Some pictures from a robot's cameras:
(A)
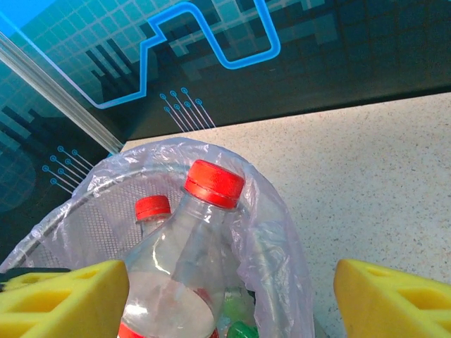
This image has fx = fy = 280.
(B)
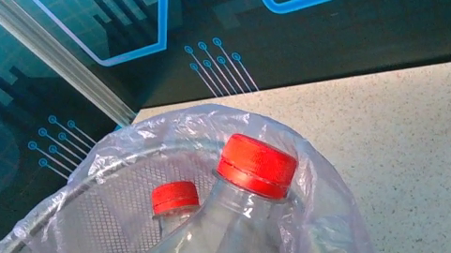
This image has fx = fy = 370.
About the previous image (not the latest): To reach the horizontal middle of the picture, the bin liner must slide right.
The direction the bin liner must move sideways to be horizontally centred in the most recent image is right.
